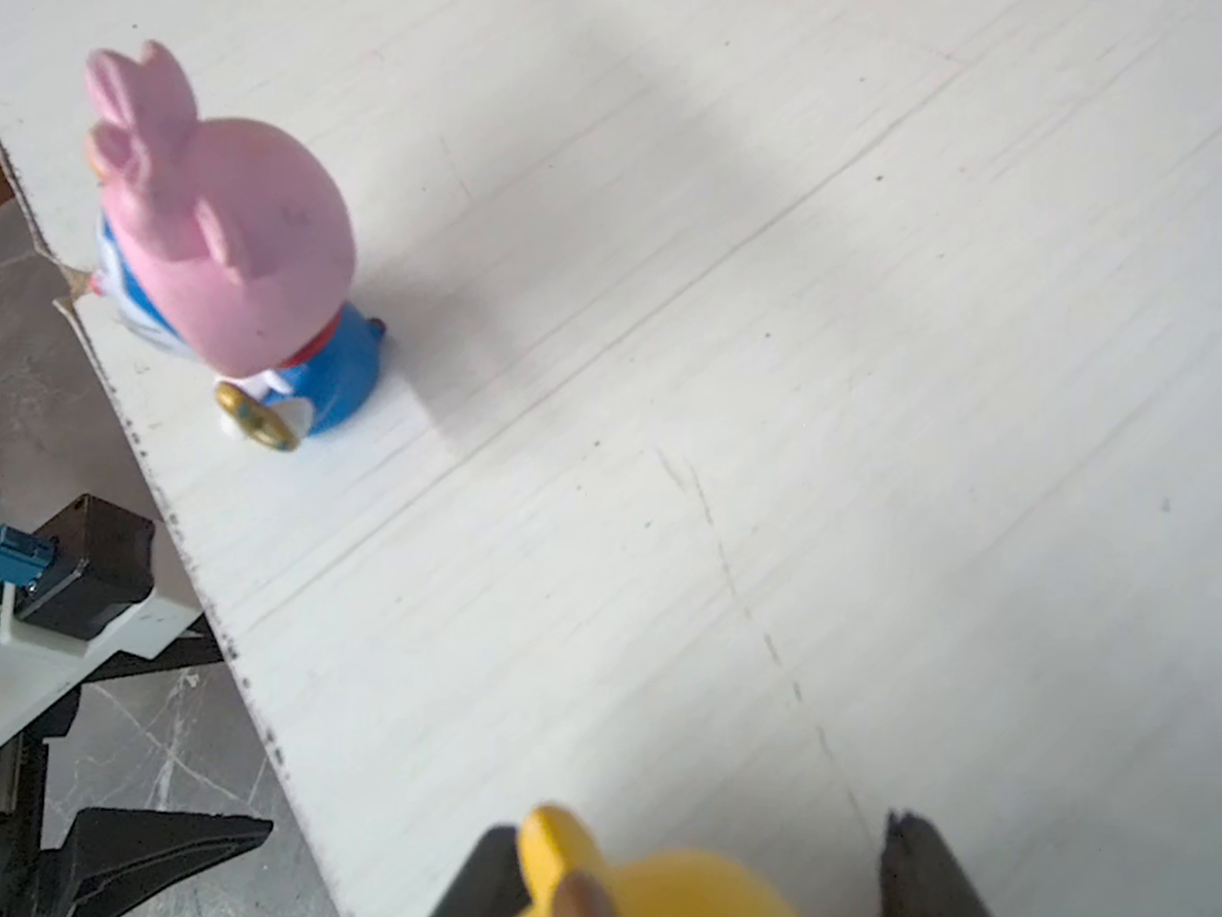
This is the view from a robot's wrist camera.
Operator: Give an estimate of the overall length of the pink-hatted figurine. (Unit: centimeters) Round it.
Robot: 5
